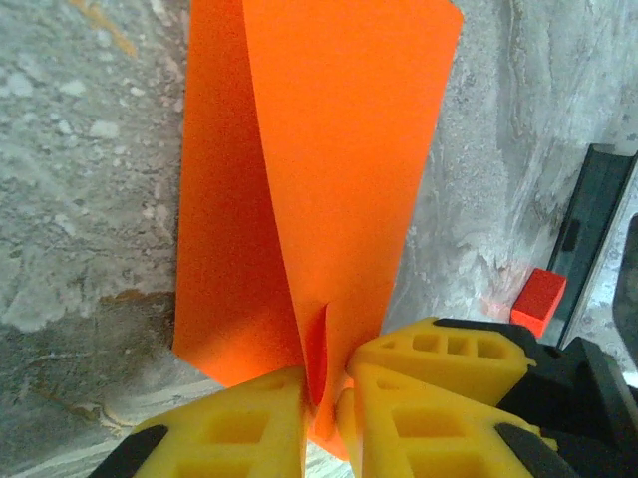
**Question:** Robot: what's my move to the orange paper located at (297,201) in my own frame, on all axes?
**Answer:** left by 0.008 m, up by 0.037 m, forward by 0.026 m

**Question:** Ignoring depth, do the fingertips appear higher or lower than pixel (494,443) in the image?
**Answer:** higher

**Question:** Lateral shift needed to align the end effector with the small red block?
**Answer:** right by 0.199 m

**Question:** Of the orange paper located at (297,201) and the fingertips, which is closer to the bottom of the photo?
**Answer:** the fingertips

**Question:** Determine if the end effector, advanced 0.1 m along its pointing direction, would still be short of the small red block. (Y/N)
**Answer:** Y

